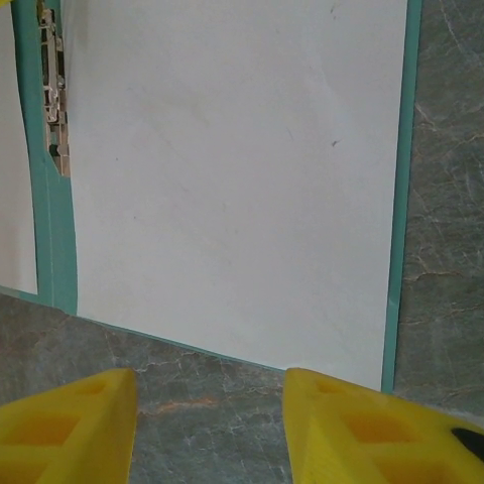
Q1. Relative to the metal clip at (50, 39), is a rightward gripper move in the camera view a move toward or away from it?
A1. away from

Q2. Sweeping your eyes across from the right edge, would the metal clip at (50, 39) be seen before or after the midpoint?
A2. after

